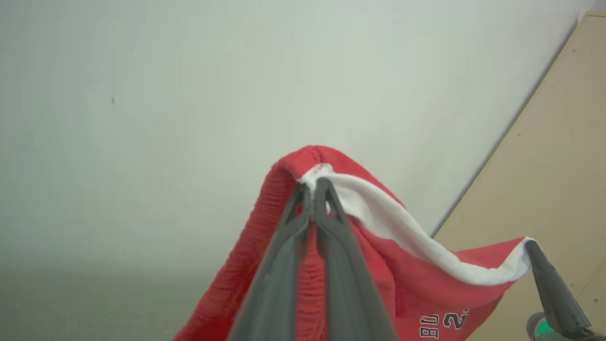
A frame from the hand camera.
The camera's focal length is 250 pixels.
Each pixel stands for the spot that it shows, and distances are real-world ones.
what is distance between pixel 247,203 and pixel 90,200
Roughly is fine.

roughly 31cm

In this picture, how far from the camera is pixel 146,133? Roughly is fine.

47cm from the camera.

Can you tell me which is farther away, pixel 247,203 or pixel 90,200?

That's pixel 247,203.

whether pixel 199,193 is farther from the viewer than pixel 340,34
(Y/N)

Y

Camera-to-pixel 83,250 range? Roughly is fine.

47cm, roughly.

How far does pixel 555,323 lie from the point of view of this shot? Roughly is fine.

Somewhere near 23cm.

How far is pixel 199,193 to pixel 146,133? Roughly is fine.

Roughly 16cm in a straight line.

